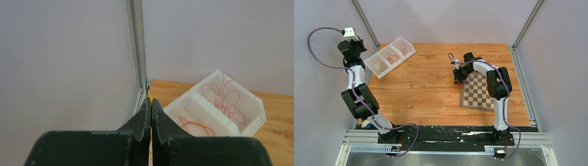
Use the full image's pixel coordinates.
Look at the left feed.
Query: I'm wondering how far the point at (138, 94) is from the point at (235, 71). (Unit: m) Digits only.
Result: 0.317
Query: I'm wondering how far the point at (37, 53) is from the point at (104, 84). (Unit: m) Digits only.
Result: 0.142
Query: I'm wondering how far the point at (94, 111) is from the point at (31, 11). (Unit: m) Digits only.
Result: 0.160
Query: Which one is closer to the lens, the point at (235, 71) or the point at (262, 27), in this image?
Result: point at (262, 27)
